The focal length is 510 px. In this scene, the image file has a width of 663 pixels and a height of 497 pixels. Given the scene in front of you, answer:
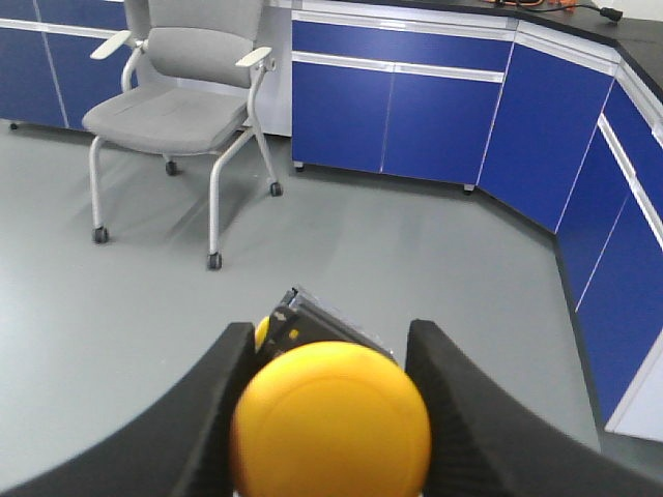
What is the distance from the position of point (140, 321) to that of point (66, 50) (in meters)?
1.313

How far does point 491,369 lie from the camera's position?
1.449 m

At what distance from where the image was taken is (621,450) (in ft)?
4.147

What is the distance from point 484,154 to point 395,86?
0.452 meters

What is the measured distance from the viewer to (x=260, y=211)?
203.5 centimetres

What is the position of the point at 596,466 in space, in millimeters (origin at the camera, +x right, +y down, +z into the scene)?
(34, 30, 66)

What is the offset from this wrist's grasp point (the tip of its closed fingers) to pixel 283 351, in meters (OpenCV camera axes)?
(-0.014, 0.005, 0.029)

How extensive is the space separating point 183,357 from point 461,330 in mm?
814

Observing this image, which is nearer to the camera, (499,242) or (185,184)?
(499,242)

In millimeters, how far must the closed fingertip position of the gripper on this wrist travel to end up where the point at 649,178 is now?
1337

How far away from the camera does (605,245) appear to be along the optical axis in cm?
141.2

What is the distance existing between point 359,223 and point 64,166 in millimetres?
1317

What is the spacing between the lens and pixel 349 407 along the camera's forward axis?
0.097m

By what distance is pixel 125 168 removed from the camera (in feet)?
7.430

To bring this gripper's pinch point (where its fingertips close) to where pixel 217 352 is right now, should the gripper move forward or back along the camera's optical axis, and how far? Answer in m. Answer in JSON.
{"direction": "back", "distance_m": 0.020}

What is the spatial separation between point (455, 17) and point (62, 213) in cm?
159.6

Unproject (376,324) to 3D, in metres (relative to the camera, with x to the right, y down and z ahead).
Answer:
(0.137, 0.281, 1.564)

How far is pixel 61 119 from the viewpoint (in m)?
2.369

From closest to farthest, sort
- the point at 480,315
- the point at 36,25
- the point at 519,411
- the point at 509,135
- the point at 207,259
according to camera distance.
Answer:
the point at 519,411 < the point at 480,315 < the point at 207,259 < the point at 509,135 < the point at 36,25

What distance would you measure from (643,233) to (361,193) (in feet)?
3.830

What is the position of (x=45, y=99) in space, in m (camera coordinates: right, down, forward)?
(-1.284, -0.596, 2.323)

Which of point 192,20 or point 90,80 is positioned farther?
point 90,80

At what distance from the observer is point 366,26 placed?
185.2 centimetres

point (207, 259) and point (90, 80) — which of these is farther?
point (90, 80)

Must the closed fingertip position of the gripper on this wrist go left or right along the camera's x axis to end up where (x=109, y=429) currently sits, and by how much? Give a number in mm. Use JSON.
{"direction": "left", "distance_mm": 532}

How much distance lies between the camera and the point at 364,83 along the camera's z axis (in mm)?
1979

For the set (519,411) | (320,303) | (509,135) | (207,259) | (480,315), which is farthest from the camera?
(509,135)
